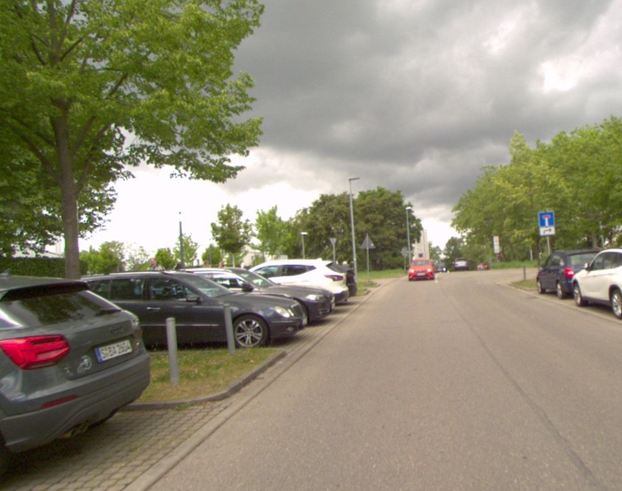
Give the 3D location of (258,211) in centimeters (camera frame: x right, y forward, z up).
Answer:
(-373, 4362, 274)

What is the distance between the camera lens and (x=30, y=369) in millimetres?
3975

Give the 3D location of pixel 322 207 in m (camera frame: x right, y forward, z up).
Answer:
(1.99, 59.96, 4.33)

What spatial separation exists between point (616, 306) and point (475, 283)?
17238mm

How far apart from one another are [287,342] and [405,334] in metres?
2.74

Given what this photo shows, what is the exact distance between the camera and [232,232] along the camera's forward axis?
3298 centimetres

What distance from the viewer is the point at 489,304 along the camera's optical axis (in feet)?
51.3

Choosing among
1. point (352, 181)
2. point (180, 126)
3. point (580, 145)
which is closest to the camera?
point (180, 126)

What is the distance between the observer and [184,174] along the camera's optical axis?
28.6 feet

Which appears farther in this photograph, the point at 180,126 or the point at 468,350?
the point at 468,350

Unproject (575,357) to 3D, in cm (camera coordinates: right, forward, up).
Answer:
(411, 720, -173)

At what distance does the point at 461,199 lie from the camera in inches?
2667

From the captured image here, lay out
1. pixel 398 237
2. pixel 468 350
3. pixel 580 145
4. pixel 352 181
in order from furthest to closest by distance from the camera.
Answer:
1. pixel 398 237
2. pixel 580 145
3. pixel 352 181
4. pixel 468 350

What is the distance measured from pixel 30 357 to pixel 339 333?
833 centimetres

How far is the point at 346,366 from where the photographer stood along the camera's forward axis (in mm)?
8087

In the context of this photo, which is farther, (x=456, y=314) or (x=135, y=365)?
(x=456, y=314)

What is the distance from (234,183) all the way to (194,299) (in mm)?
2155

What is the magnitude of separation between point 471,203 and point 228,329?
62.9 m

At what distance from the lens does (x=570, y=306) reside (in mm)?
13402

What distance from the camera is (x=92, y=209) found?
106 feet

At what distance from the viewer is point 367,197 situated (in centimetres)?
6729

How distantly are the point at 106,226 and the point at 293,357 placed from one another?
26.9 metres

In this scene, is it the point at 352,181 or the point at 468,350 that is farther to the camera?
the point at 352,181
